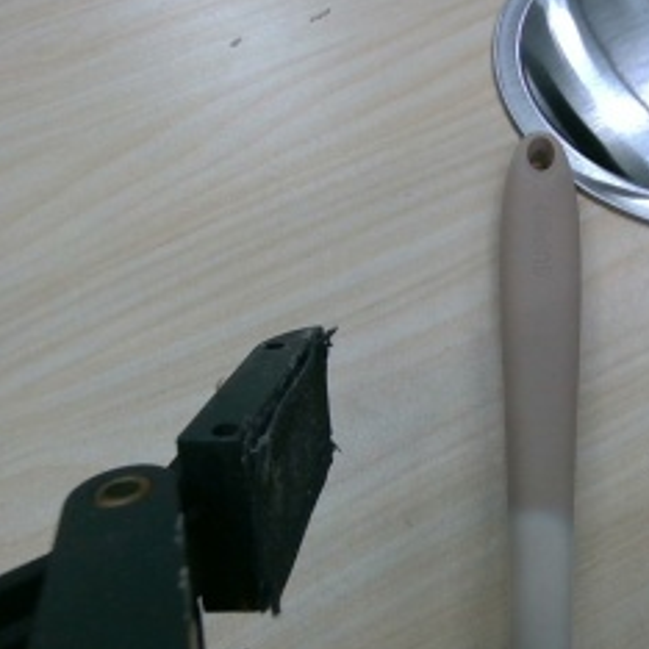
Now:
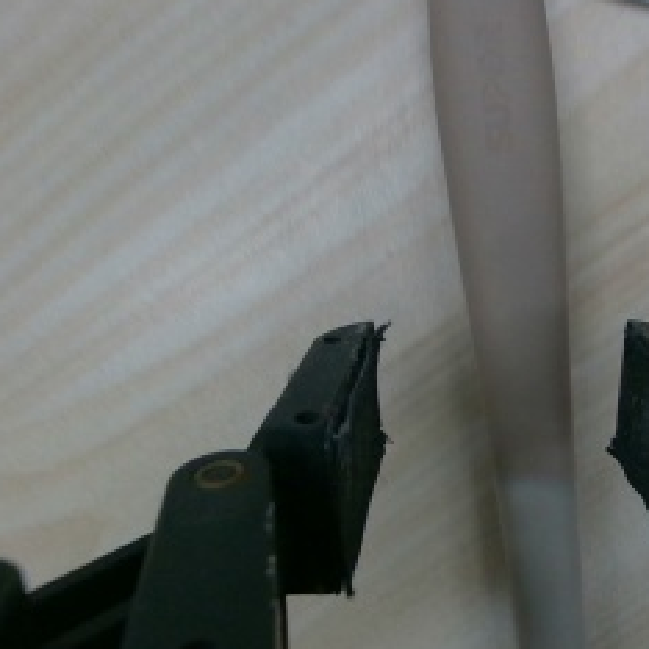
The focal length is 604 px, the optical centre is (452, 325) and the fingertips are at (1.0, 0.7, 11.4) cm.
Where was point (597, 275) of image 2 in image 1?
[601, 387]
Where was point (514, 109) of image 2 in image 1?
[553, 253]
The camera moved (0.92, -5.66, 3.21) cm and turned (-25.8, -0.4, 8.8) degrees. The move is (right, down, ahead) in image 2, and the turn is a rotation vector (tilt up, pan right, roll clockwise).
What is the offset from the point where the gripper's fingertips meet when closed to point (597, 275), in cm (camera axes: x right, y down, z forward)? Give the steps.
Same point in image 1: (601, 387)
Lens distortion: small
With the camera's turn undone = (601, 387) rotated by (25.8, 0.4, -8.8) degrees = (602, 80)
Parallax in y = 80 - 275 = -195 px
Pixels from centre = 80 - 325 = -245 px
Depth = (focal length × move down - pixels from centre × move ahead) / parallax = (604 × (-5.66) - (-245) × 3.21) / (-195) = (-3418.64 - (-786.45)) / (-195) = -2632.19 / (-195) = 13.5 cm
Right of the camera = (x - centre x) × depth / focal length = (597 - 452) × 13.5 / 604 = 3.2 cm
Down from the camera = (y - centre y) × depth / focal length = (275 - 325) × 13.5 / 604 = -1.1 cm
Offset = (right, down, depth) - fingertips = (3.2, -1.1, 13.5) - (1.0, 0.7, 11.4) = (2.2, -1.8, 2.1) cm
Would the fingertips close on that exact spot? no
